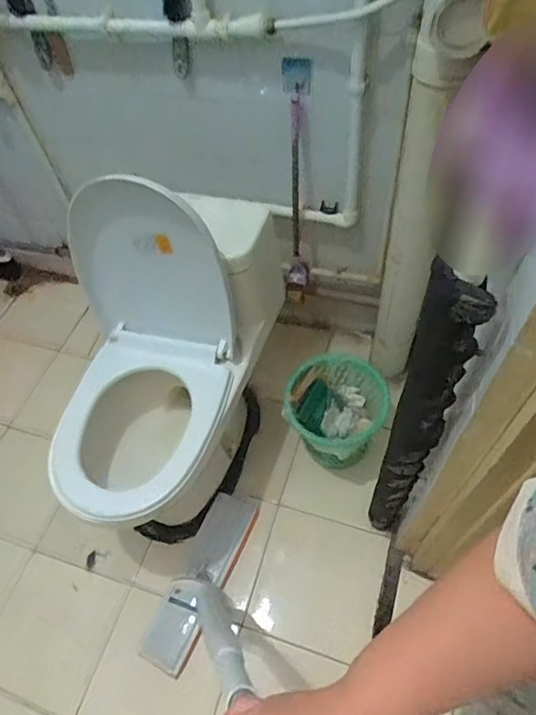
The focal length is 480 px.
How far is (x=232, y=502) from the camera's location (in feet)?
4.353

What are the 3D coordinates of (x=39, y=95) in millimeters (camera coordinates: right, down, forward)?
(-586, -672, 1239)

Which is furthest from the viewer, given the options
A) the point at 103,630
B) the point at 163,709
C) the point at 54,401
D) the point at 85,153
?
the point at 54,401

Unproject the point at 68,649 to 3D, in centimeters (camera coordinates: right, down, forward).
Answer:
(-48.9, 71.6, 118.3)

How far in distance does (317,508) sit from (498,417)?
2.826ft

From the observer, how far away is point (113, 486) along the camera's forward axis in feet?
4.046

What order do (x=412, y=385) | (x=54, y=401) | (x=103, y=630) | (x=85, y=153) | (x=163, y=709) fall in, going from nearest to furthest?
1. (x=412, y=385)
2. (x=163, y=709)
3. (x=103, y=630)
4. (x=85, y=153)
5. (x=54, y=401)

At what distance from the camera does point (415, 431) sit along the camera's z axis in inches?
28.97

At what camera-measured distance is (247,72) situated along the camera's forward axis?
1.010 metres

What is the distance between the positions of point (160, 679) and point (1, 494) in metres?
0.765

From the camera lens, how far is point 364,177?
1.190 metres

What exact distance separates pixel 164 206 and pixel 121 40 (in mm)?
434

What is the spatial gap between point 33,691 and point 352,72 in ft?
4.995

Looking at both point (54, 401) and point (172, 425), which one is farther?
point (54, 401)

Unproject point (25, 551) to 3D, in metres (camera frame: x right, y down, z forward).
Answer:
(-0.660, 0.529, 1.315)

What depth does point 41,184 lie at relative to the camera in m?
1.534

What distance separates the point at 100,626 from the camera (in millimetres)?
1202

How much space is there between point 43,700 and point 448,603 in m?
1.199

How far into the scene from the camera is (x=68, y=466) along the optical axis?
3.148ft

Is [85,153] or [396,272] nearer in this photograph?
[396,272]

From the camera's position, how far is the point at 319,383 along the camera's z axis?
4.085 ft

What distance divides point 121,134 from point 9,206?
61.7 cm

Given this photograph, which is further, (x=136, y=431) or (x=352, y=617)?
(x=136, y=431)
